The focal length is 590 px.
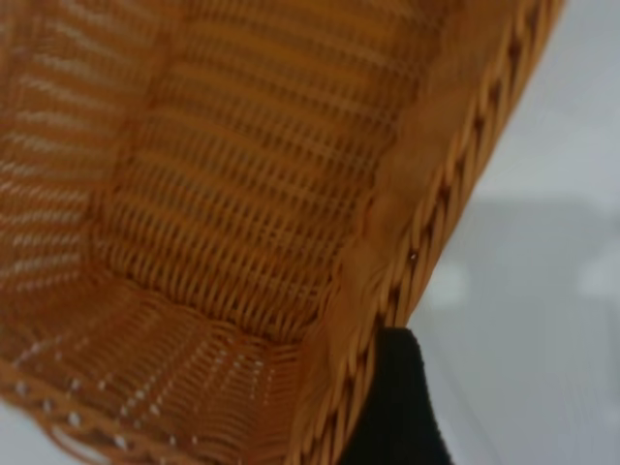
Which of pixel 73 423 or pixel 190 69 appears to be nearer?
pixel 73 423

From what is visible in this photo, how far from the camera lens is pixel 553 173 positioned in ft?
1.012

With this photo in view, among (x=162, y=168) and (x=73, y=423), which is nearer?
(x=73, y=423)

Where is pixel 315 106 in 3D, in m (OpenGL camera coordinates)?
(-0.001, 0.070, -0.311)

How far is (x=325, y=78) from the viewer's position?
0.309 metres

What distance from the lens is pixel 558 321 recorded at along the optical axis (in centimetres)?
31.1

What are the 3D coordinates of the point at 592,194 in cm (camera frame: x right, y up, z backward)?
(14.1, 2.3, -30.6)

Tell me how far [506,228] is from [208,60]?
0.594 ft

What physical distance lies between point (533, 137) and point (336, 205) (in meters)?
0.107

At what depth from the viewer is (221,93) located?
0.318 m

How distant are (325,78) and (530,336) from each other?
172mm

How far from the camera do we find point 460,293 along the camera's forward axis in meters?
0.321

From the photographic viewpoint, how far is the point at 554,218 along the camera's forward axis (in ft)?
1.016

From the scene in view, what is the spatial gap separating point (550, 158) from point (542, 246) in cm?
4.6

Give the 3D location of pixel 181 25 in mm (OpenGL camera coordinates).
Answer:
(-72, 114, -318)

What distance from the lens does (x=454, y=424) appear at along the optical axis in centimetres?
32.5

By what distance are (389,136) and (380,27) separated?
55mm

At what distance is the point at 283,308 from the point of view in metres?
0.320

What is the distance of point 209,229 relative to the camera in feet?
1.061

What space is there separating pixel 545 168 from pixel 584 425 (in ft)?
0.442
